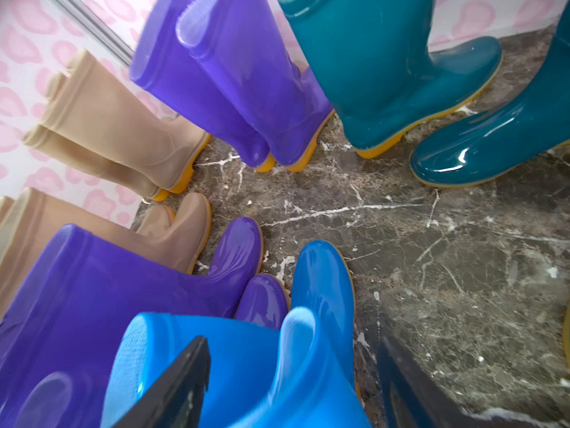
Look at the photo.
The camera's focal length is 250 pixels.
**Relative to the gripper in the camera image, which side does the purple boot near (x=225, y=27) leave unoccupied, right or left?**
Right.

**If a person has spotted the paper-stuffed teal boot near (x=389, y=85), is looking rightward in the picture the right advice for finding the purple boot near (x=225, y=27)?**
No.

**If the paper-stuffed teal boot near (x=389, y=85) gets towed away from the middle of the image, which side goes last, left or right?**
Left.

